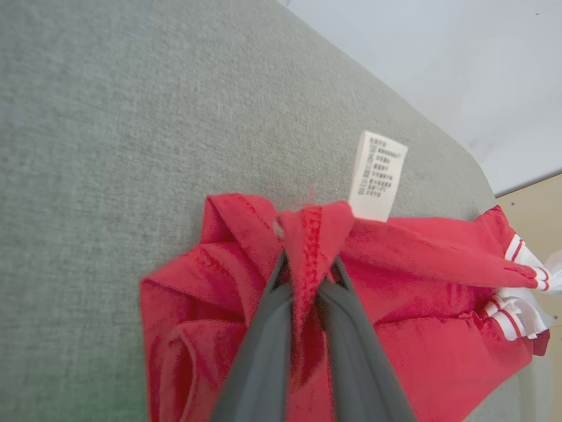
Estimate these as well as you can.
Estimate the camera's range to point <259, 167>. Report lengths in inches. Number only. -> 6.0
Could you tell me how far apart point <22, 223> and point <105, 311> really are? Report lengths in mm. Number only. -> 36
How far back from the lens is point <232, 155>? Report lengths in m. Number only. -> 0.144
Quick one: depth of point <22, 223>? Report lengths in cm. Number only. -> 8.9
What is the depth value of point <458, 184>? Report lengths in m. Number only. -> 0.350
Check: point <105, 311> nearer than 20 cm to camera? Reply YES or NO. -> YES
